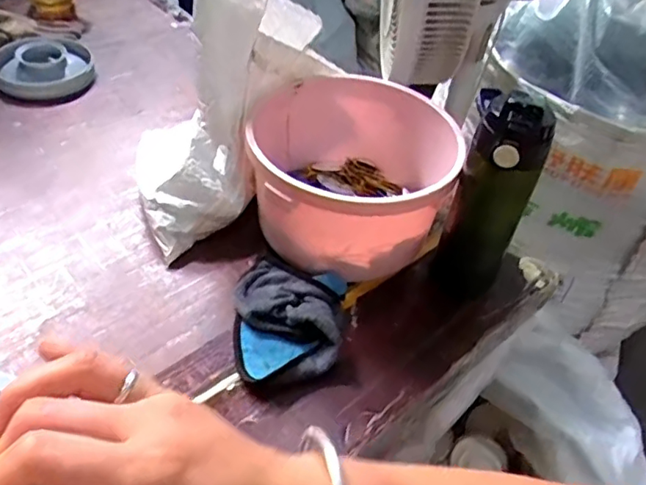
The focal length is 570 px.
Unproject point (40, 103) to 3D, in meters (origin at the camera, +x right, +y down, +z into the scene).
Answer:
(-0.402, -0.198, 0.819)

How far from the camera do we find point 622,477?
0.675m

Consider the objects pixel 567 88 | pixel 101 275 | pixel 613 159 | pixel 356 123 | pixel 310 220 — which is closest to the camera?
pixel 310 220

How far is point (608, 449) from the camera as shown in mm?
697

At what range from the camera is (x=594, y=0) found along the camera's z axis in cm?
84.8

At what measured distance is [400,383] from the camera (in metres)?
0.543

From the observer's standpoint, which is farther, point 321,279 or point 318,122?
point 318,122

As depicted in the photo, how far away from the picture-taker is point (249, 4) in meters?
0.570

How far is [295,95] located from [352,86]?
6.8cm

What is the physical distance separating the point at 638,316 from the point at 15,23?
50.82 inches

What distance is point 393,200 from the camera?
514 mm

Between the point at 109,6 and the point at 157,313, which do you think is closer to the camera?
the point at 157,313

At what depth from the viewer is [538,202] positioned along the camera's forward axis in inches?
39.43

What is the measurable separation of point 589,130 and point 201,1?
0.584m

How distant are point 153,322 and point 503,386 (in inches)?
17.63

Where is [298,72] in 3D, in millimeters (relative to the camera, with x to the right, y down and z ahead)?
(-28, -196, 661)

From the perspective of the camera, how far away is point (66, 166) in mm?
726

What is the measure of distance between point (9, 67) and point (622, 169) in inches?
35.97

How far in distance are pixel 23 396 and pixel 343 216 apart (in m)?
0.336

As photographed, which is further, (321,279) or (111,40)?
(111,40)

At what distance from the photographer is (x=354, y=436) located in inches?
19.50

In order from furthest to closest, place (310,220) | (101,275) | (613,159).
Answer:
1. (613,159)
2. (101,275)
3. (310,220)

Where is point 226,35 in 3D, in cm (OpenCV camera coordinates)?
(-9.6, -20.6, 57.2)
